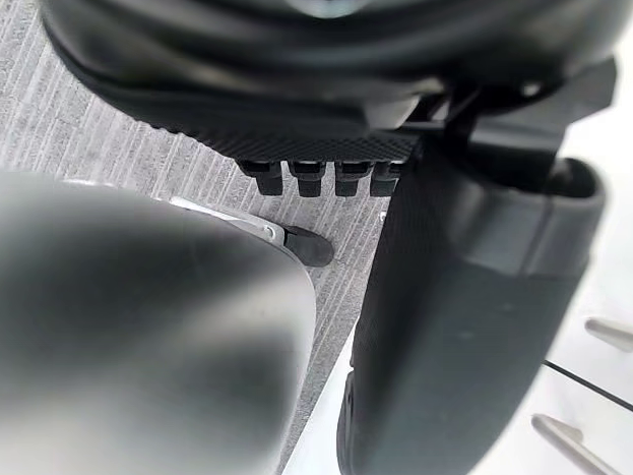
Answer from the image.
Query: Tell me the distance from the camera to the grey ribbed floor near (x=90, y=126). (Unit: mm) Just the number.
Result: 616
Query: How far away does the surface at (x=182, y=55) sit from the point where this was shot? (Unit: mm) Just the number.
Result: 47
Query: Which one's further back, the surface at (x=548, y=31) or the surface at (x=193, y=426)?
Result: surface at (x=193, y=426)
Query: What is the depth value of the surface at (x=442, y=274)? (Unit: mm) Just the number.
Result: 48
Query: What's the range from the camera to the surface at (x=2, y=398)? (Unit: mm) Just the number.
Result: 45
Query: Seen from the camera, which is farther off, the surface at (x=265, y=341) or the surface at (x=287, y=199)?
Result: surface at (x=287, y=199)
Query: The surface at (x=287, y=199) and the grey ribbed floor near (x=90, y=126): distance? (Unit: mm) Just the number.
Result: 406
